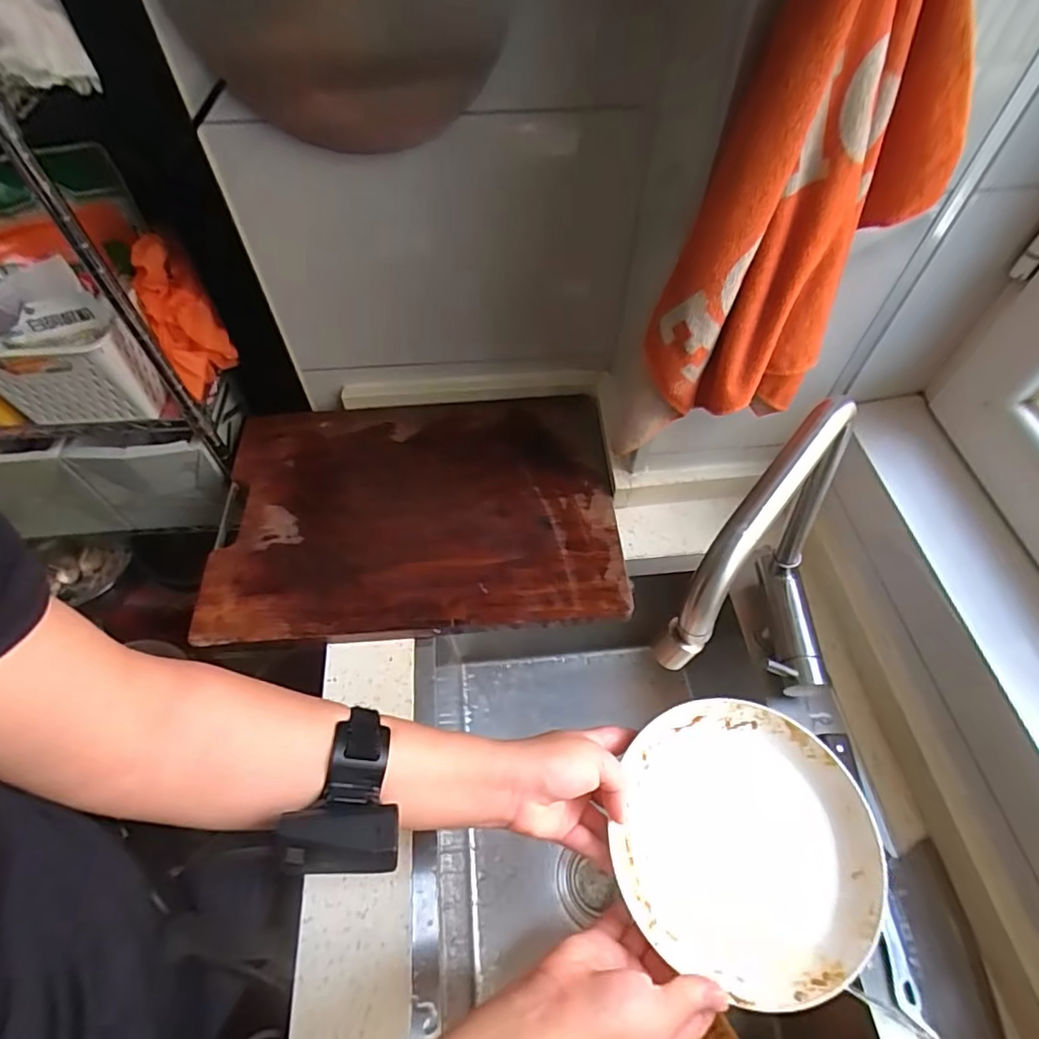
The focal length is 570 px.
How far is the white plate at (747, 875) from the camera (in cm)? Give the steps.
Opposite edges: (749, 701), (749, 1011)
True size: about 24.1 cm
Apparent size = 1011 - 701 = 310 px
Distance from the camera = focal length * true size / apparent size = 570 * 24.1 / 310 = 44.3 cm
